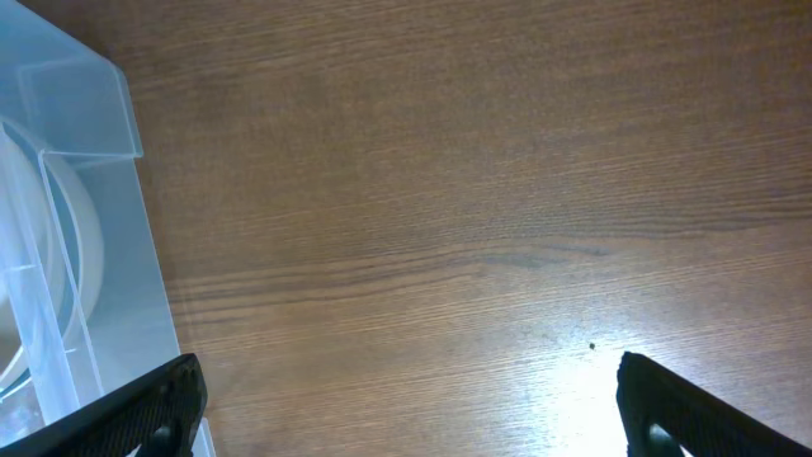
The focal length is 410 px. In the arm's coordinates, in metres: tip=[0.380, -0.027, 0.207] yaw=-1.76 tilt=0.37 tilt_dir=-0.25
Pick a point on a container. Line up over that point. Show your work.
Container: at (71, 312)
Where the gripper would land: (397, 257)
Offset right in the image ≈ -0.172 m
Offset up in the image ≈ -0.019 m
Image right, in the arm's axes = (cos(yaw), sin(yaw)) = (cos(-1.76), sin(-1.76)) = (-0.188, -0.982)
Image up, in the arm's axes = (-sin(yaw), cos(yaw)) = (0.982, -0.188)
Move = offset right × image right + offset up × image up = -0.172 × (-0.188, -0.982) + (-0.019) × (0.982, -0.188) = (0.014, 0.172) m
Target = tip + move = (0.380, -0.027) + (0.014, 0.172) = (0.394, 0.145) m
Distance to move = √(0.014² + 0.172²) = 0.173 m
Lined up before moving (within 0.02 m)? 0.173 ≥ 0.02, so no
